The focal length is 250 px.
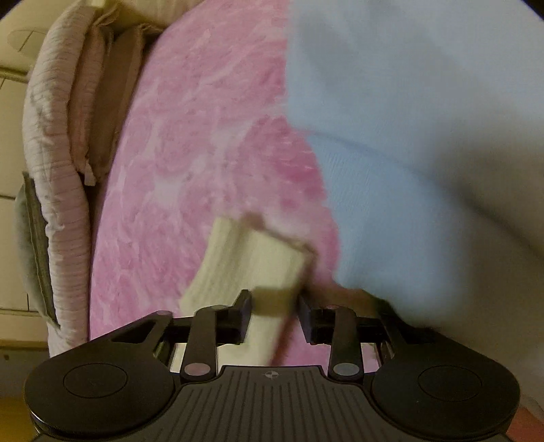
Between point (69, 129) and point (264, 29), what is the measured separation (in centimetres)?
43.1

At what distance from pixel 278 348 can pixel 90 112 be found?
574 mm

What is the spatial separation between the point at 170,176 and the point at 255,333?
224 mm

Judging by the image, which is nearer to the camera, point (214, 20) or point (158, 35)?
point (214, 20)

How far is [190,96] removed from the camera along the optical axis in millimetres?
291

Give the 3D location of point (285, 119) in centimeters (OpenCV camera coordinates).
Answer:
(1.0, -9.3, 18.8)

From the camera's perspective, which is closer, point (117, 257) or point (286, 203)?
point (286, 203)

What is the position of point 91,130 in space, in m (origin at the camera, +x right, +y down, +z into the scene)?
(-0.396, -0.230, 0.414)

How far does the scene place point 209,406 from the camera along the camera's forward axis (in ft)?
0.148

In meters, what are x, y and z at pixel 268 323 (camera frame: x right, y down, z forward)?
(-0.003, 0.058, 0.161)

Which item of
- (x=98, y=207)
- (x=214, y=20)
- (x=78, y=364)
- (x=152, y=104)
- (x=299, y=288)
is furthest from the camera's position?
(x=98, y=207)

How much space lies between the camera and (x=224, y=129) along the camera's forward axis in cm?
23.6

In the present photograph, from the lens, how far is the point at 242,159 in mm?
215

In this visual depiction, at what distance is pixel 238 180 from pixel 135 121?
35.4 cm

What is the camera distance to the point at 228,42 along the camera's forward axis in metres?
0.253

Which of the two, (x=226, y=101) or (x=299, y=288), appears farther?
(x=226, y=101)

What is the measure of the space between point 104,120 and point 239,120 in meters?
0.425

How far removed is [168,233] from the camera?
0.929 feet

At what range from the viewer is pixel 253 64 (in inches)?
8.62

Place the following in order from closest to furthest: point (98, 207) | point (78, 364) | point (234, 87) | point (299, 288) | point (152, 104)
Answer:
point (78, 364) → point (299, 288) → point (234, 87) → point (152, 104) → point (98, 207)

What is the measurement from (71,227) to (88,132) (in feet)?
0.695

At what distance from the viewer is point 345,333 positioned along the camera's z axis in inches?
3.04

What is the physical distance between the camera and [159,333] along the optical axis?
75 millimetres
